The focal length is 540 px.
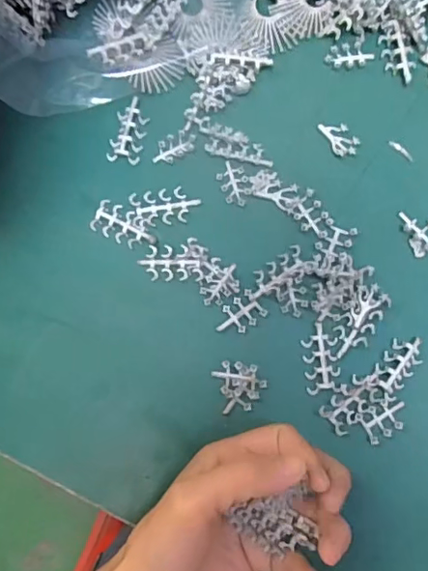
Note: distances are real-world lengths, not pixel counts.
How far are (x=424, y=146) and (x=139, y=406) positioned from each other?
0.756ft

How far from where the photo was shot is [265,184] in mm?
330

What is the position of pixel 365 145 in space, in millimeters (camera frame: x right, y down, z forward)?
(91, -84, 336)

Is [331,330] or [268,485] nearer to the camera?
[268,485]

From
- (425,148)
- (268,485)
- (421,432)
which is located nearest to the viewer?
(268,485)

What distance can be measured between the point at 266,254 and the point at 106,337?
10.6 cm

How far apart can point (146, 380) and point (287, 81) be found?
0.20m

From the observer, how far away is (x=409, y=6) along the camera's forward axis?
339 millimetres

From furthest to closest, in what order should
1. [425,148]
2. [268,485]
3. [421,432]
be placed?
[425,148], [421,432], [268,485]

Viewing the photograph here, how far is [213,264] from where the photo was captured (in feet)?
1.04

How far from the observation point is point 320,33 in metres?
0.34

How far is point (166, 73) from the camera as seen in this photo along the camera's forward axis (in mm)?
340

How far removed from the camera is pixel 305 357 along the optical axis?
0.31 meters

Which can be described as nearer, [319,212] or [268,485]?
[268,485]

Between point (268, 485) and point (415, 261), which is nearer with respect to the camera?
point (268, 485)

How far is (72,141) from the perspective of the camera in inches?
13.30

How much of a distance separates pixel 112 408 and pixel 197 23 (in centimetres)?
24.0

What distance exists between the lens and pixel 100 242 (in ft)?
1.07

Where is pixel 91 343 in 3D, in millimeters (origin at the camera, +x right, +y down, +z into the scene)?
(-73, 34, 314)

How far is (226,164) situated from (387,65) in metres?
0.12

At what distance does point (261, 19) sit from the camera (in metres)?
0.35

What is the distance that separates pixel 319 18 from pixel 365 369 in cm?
21.4

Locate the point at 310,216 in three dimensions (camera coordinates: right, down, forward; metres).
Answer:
(0.057, -0.040, 0.327)
